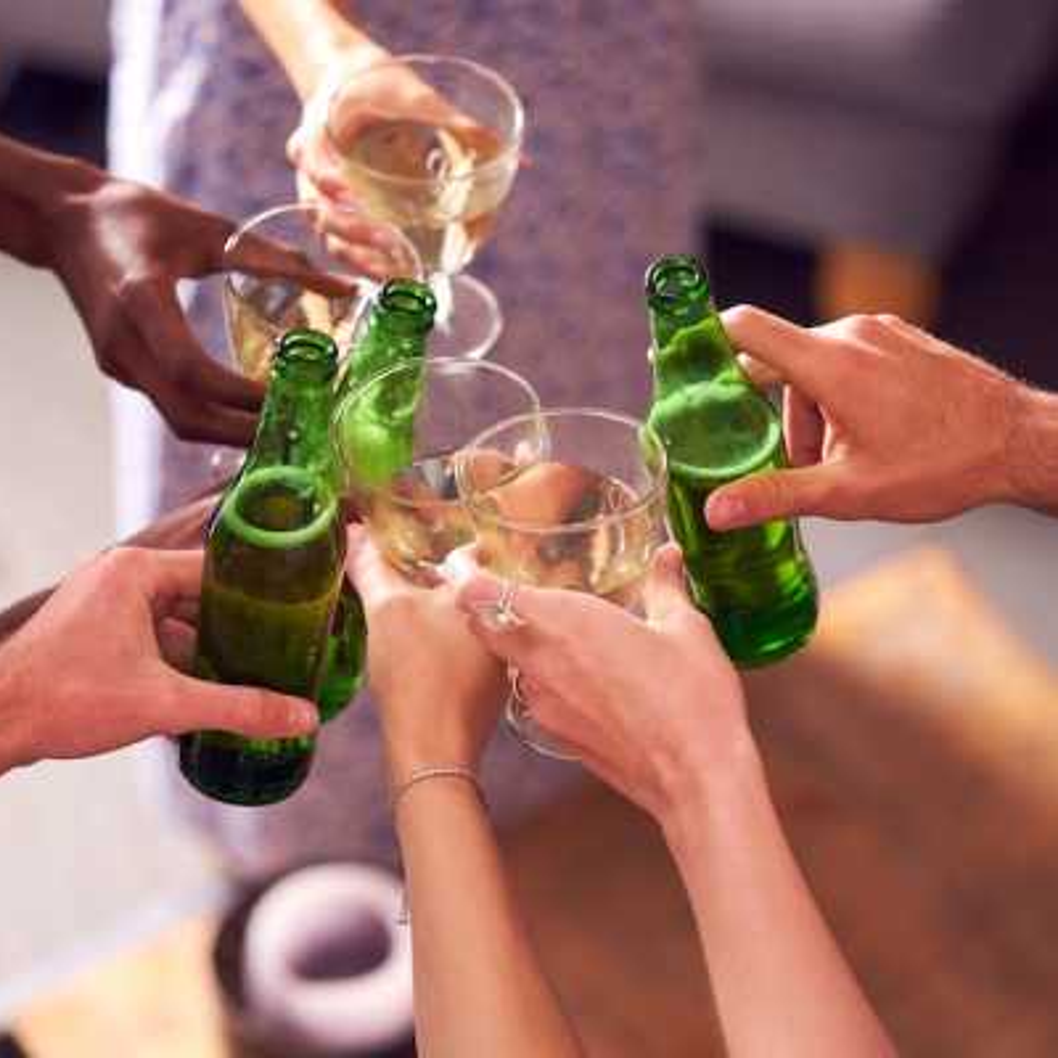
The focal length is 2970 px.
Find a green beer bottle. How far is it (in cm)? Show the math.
Location: (271, 580)
Endpoints: (239, 802), (308, 331)
Size in pixels = sqrt((308 - 239)^2 + (802 - 331)^2) = 476 px
Physical size ≈ 22.8 cm
Distance from the camera = focal length * physical size / size in pixels = 2970 * 22.8 / 476 = 142.3 cm
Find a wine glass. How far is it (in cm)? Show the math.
Location: (564, 517)
Endpoints: (530, 747), (580, 408)
Size in pixels = sqrt((580 - 530)^2 + (747 - 408)^2) = 343 px
Physical size ≈ 16.8 cm
Distance from the camera = focal length * physical size / size in pixels = 2970 * 16.8 / 343 = 145.5 cm
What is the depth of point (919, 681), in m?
1.963
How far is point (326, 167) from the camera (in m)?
1.604
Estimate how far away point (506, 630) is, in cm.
140.3
